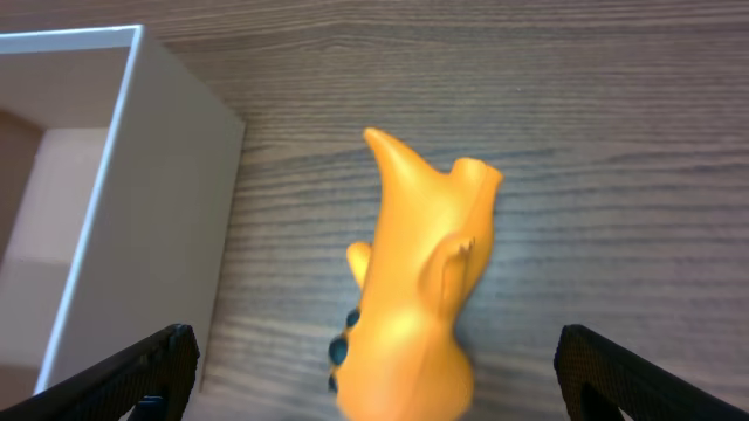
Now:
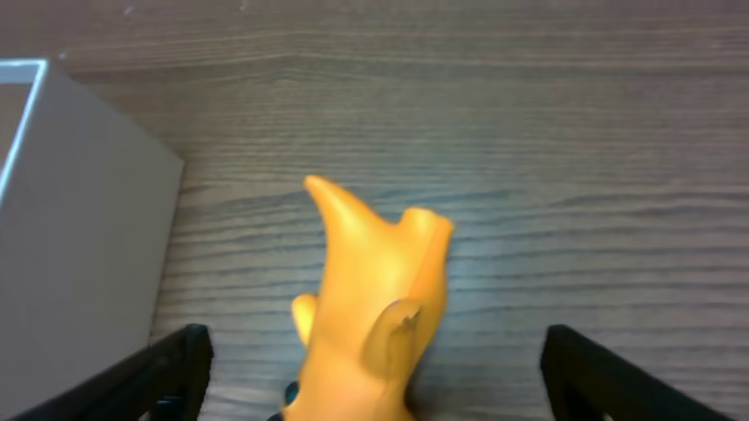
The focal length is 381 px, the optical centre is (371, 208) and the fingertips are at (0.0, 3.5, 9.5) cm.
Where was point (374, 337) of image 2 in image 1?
[430, 265]
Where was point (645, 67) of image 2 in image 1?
[702, 23]
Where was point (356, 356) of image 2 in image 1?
[412, 285]
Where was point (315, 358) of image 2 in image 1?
[374, 288]
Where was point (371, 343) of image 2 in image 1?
[428, 270]
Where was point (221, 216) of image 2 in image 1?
[279, 173]
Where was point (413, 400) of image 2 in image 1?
[459, 337]
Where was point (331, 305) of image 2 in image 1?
[389, 242]
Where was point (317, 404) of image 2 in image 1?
[375, 329]
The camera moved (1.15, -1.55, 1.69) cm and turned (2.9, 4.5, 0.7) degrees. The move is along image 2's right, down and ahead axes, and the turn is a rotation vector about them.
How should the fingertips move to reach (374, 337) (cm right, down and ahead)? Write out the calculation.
Match in image 1: (430, 265)
Lens distortion: small
Without the rotation = (430, 265) rotated by (-2.9, -4.5, -0.7) degrees = (401, 284)
Disparity in y = 284 - 337 = -53 px
Pixels from centre = 284 - 208 = 76 px
Depth = (focal length * move down - pixels from centre * move ahead) / disparity = (381 * (-1.55) - 76 * 1.69) / (-53) = (-590.55 - 128.44) / (-53) = -718.99 / (-53) = 13.6 cm
Right of the camera = (x - centre x) * depth / focal length = (374 - 371) * 13.6 / 381 = 0.1 cm
Down from the camera = (y - centre y) * depth / focal length = (337 - 208) * 13.6 / 381 = 4.6 cm
Offset = (right, down, depth) - fingertips = (0.1, 4.6, 13.6) - (0.0, 3.5, 9.5) = (0.1, 1.1, 4.1) cm
Is that point where the fingertips would close? no
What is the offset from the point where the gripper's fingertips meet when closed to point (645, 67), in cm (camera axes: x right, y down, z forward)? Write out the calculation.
Match in image 1: (702, 23)
Lens distortion: small
Without the rotation = (702, 23) rotated by (-2.9, -4.5, -0.7) degrees = (644, 53)
Disparity in y = 53 - 67 = -14 px
Pixels from centre = 53 - 208 = -155 px
Depth = (focal length * move down - pixels from centre * move ahead) / disparity = (381 * (-1.55) - (-155) * 1.69) / (-14) = (-590.55 - (-261.95)) / (-14) = -328.6 / (-14) = 23.5 cm
Right of the camera ~ 17.2 cm
Down from the camera ~ -8.9 cm
Offset = (right, down, depth) - fingertips = (17.2, -8.9, 23.5) - (0.0, 3.5, 9.5) = (17.2, -12.4, 14.0) cm
Is that point where the fingertips would close? no
